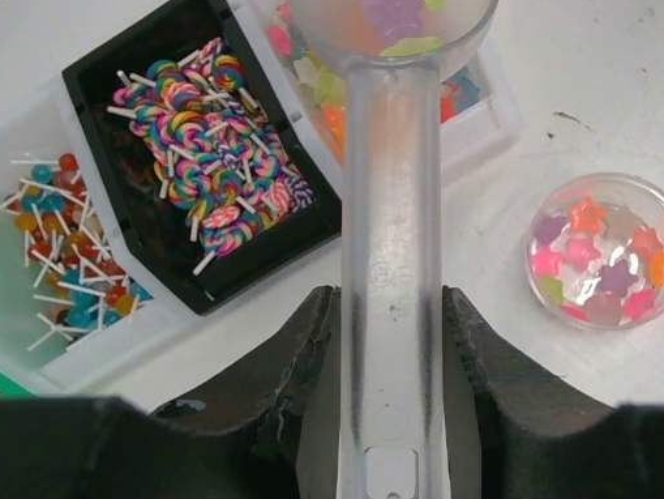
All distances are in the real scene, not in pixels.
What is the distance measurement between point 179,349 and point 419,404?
0.319 m

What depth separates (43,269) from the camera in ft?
1.444

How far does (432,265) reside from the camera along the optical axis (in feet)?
0.441

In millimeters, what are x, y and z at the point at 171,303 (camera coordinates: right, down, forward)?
(-100, 34, 373)

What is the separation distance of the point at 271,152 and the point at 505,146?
0.161m

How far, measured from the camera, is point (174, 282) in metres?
0.366

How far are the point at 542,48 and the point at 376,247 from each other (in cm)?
29.9

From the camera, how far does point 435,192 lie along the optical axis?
13.8cm

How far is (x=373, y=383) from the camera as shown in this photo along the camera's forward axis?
0.422ft

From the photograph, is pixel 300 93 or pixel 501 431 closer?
pixel 501 431

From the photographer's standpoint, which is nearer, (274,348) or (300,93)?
(274,348)

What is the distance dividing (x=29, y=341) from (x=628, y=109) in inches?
16.66

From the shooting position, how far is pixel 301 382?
8.8 centimetres

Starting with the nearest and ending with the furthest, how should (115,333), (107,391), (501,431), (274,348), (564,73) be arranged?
(501,431) < (274,348) < (564,73) < (115,333) < (107,391)

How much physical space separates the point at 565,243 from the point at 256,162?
215mm

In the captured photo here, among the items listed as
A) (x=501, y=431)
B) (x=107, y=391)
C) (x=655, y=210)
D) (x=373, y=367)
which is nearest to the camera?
(x=501, y=431)

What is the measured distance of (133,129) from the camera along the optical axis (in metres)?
0.411

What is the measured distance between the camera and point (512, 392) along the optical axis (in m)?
0.077

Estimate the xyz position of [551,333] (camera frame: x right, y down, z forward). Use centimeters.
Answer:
(13.4, 5.2, 33.4)

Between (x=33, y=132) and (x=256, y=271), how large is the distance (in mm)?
193

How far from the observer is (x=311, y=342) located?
0.105 m

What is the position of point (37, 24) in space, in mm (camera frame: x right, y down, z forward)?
(-258, -198, 522)

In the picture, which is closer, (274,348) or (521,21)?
(274,348)
